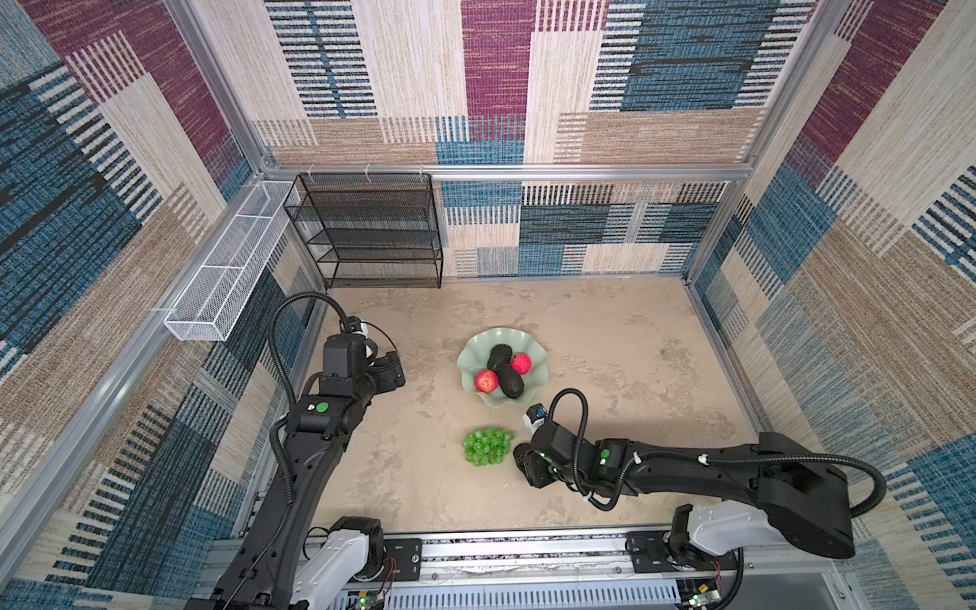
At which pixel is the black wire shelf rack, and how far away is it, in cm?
(380, 229), 112.3 cm
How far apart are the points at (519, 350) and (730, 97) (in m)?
0.754
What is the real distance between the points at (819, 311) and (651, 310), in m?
0.413
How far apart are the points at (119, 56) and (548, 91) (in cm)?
74.1
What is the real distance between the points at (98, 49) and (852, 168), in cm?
124.4
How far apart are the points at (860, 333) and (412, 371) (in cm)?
94.4
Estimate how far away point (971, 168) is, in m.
0.528
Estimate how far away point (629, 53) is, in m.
0.781
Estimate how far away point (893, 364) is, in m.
0.637
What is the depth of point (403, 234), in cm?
114.4
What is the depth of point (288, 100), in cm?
84.0
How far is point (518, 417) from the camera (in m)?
0.938
